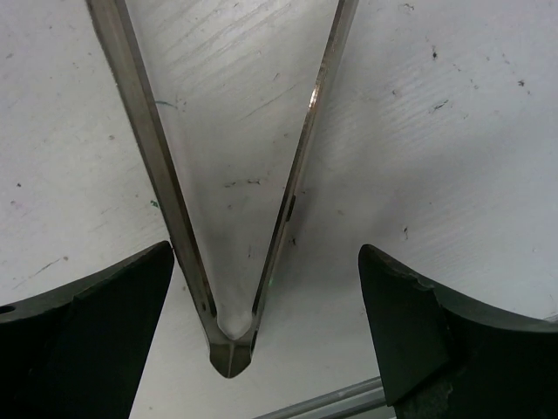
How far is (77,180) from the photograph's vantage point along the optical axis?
15.1cm

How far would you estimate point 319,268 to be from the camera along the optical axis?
0.548ft

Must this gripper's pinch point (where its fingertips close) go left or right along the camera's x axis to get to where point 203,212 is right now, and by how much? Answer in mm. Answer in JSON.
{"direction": "left", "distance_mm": 28}

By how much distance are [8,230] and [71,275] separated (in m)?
0.036

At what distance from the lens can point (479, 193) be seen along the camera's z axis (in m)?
0.145

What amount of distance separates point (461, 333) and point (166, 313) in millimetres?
156

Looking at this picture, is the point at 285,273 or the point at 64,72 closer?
the point at 64,72

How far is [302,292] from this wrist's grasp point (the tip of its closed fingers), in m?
0.039

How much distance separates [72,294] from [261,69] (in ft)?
0.317

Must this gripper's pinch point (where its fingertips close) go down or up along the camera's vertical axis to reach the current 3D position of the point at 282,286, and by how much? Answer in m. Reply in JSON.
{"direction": "down", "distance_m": 0.020}

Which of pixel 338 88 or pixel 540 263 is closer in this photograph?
pixel 338 88

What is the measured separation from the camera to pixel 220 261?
168mm

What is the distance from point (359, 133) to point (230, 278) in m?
0.093

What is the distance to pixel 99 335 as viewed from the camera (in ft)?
0.304

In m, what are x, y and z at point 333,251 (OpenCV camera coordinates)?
(0.026, 0.018, 0.162)

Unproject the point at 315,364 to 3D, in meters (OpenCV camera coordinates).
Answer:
(0.021, 0.087, 0.199)

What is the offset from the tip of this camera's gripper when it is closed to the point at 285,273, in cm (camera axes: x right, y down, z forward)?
(0.9, 1.3, 2.0)

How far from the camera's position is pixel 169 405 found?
0.732 feet

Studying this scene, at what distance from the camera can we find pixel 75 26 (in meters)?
0.123

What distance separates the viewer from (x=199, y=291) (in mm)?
177

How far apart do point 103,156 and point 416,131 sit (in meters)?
0.131

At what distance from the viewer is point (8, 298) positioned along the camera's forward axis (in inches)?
7.35

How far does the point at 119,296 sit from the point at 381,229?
110mm

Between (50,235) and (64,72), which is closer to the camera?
(64,72)

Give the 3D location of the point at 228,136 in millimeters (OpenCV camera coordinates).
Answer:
(-21, -32, 139)
